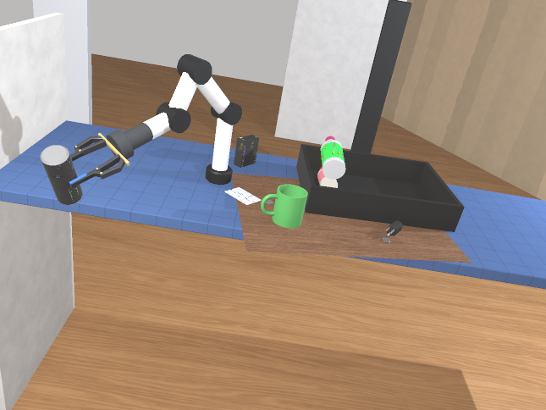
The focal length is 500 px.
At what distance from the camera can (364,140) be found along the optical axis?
2873 millimetres

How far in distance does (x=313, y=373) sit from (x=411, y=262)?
32.81 inches

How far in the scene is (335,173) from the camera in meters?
1.347

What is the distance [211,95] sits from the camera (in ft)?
3.899

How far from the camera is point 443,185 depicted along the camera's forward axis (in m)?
1.383

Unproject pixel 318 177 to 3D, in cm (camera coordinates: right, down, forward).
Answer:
(13.0, -7.8, 141.4)

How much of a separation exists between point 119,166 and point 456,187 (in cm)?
107.1

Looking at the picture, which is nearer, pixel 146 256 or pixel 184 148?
pixel 184 148

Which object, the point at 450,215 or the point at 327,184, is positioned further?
the point at 327,184

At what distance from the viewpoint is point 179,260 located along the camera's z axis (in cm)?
231.1

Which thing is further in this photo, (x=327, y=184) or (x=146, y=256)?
(x=146, y=256)

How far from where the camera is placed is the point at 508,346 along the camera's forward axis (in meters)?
2.150

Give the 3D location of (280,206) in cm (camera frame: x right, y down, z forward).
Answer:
(1.8, 0.3, 116.4)

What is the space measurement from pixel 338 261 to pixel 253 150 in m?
1.224

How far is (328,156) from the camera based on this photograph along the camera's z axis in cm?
134.3

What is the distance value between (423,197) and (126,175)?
848 millimetres

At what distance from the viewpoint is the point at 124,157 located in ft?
3.437
